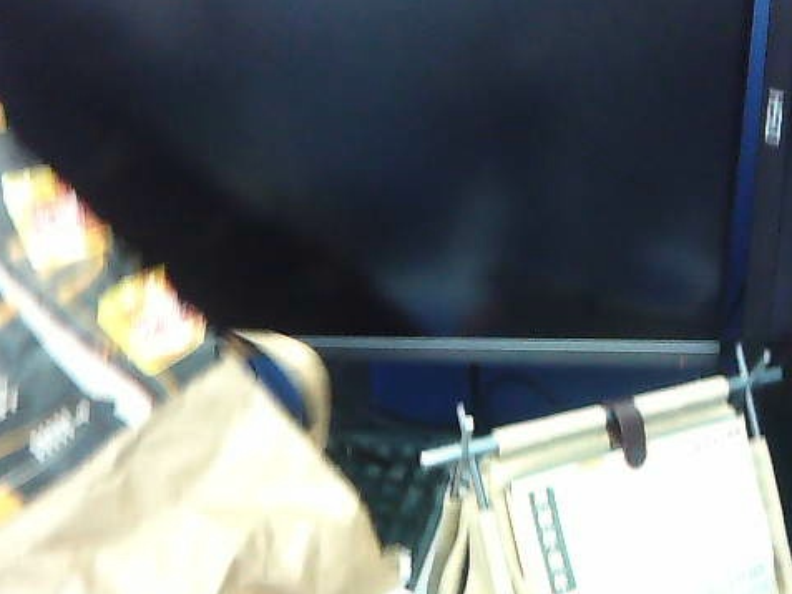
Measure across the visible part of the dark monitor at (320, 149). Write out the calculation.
Physical span ≈ 49.5 cm
Endpoints: (37, 149), (738, 149)
Span in the image = 738 − 37 = 701 px
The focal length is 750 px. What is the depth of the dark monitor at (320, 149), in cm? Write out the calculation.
Distance = focal length × physical span / span in the image = 750 × 49.5 / 701 = 53.0 cm
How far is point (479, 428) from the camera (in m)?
0.674
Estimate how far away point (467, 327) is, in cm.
56.6
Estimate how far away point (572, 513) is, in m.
0.418
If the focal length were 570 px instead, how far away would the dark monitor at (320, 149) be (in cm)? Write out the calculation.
Distance = focal length × physical span / span in the image = 570 × 49.5 / 701 = 40.2 cm
